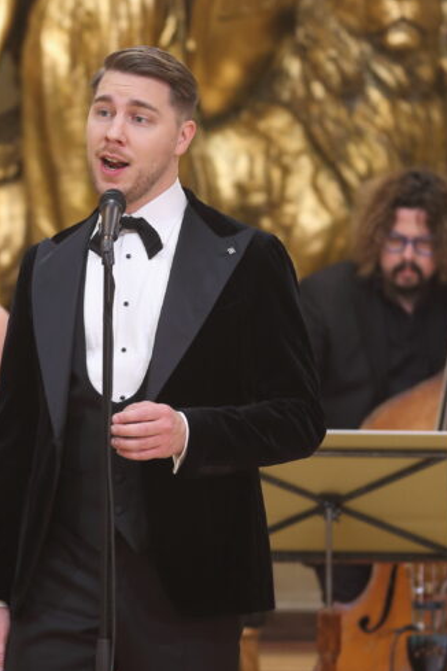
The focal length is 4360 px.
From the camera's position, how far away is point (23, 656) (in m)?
6.99

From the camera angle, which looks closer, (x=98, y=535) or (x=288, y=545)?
(x=98, y=535)

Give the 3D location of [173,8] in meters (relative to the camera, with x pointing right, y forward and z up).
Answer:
(-0.20, 17.50, 1.31)

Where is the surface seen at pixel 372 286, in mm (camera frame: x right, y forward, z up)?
(408, 11986, 135)

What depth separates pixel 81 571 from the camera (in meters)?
6.92

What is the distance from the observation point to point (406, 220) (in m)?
11.8

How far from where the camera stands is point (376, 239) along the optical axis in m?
11.9

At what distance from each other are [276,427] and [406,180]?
498 cm

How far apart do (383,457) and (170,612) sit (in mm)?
2984

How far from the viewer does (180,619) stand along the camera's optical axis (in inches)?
272

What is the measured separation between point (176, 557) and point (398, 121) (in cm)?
1065

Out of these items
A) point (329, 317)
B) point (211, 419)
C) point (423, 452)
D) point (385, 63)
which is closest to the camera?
point (211, 419)

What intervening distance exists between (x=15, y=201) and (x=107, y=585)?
11.7 metres

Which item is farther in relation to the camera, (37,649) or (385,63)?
(385,63)

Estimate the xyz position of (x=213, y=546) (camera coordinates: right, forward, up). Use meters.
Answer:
(-0.02, 6.88, -0.33)

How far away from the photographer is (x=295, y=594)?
17.8 m

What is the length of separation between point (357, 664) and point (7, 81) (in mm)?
8087

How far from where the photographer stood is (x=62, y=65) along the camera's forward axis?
17.3 m

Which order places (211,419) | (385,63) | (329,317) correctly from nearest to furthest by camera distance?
(211,419) → (329,317) → (385,63)

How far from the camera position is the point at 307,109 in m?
17.6

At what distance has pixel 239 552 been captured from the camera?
6952mm

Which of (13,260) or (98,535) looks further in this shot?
(13,260)

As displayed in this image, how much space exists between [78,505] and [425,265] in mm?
4931
